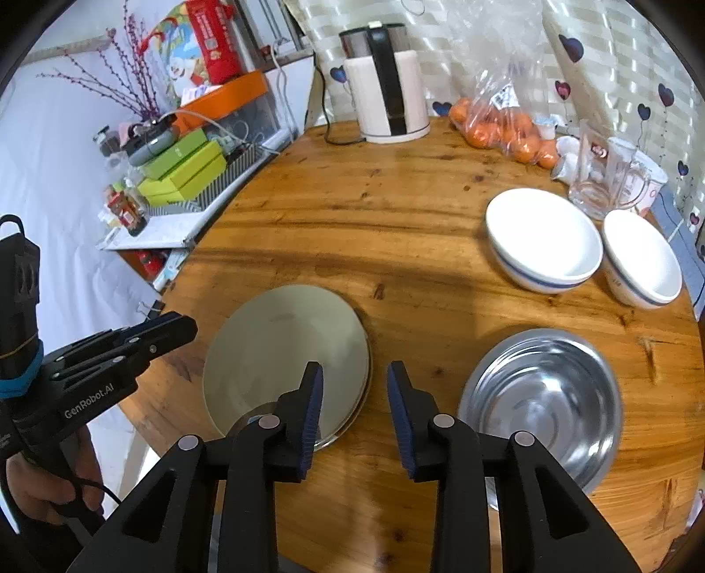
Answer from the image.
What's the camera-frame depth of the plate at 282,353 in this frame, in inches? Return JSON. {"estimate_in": 9.3}
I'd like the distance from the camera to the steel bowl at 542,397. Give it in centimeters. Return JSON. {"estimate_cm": 15.8}
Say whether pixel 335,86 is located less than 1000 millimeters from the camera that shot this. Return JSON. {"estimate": true}
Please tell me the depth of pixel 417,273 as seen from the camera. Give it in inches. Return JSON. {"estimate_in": 10.2}
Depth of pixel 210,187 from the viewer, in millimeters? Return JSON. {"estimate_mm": 480}
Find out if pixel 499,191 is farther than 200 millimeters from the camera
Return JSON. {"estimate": true}
